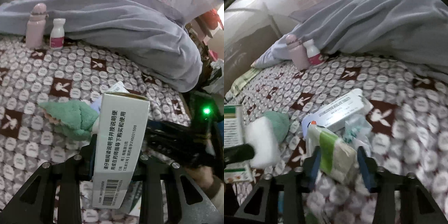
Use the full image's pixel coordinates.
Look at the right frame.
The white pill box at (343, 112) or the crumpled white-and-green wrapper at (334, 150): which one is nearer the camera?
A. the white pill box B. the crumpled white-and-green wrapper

B

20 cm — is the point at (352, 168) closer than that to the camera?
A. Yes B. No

A

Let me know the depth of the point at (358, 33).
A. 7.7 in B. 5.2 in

A

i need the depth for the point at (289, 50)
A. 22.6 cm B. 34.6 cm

B

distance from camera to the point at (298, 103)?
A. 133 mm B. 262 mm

B

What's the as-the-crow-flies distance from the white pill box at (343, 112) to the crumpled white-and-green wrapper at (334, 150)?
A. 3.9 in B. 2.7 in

B

